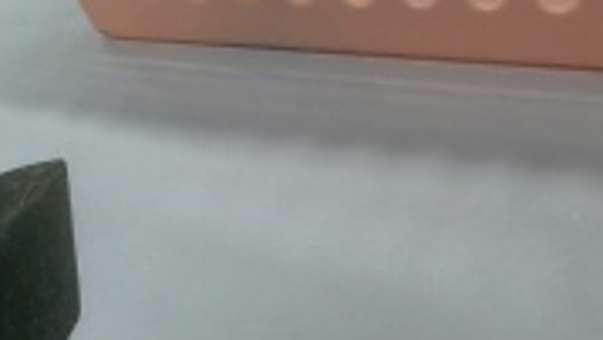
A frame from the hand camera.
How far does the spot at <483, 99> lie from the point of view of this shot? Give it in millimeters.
Roughly 167 mm from the viewpoint.

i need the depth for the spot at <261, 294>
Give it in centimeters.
Maybe 14.4 cm.

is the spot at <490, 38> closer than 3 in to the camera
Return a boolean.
false

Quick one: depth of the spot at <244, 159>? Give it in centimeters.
Maybe 17.1 cm.

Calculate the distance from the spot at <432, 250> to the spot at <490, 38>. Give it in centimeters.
It's about 5.5 cm.

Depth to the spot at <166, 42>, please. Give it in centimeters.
I'd estimate 20.9 cm.

